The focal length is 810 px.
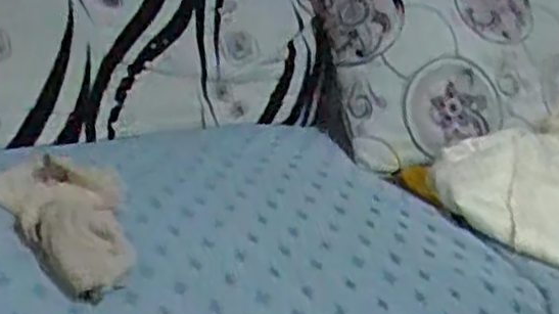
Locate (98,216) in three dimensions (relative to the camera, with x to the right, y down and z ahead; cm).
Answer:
(-19.9, 6.5, 90.2)

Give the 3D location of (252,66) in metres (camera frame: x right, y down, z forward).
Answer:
(-0.048, -0.164, 1.461)

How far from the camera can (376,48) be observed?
1.500m

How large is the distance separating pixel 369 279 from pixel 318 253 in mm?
75

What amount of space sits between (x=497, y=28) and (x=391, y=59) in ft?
0.764

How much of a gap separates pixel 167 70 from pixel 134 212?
0.418 meters

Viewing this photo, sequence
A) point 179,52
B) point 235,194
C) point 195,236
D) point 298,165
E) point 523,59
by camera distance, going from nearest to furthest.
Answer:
1. point 195,236
2. point 235,194
3. point 298,165
4. point 179,52
5. point 523,59

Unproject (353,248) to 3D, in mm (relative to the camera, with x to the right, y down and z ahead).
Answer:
(98, 120, 1075)

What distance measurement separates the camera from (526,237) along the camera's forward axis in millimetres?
1217

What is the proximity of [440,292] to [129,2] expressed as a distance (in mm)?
669

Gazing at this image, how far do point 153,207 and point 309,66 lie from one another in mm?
638

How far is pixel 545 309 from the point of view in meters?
1.125

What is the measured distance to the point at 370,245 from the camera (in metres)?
1.083

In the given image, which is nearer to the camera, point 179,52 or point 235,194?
point 235,194

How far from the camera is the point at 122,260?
0.907m

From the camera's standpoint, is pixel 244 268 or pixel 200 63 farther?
pixel 200 63

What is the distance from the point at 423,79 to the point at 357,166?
0.227m

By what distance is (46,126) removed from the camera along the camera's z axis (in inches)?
51.07

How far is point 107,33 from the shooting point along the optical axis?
4.382ft

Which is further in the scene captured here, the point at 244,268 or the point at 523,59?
the point at 523,59

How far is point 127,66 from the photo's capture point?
1314 mm

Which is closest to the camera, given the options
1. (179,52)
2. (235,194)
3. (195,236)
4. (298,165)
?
(195,236)

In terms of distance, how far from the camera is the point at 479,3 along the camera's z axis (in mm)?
1600
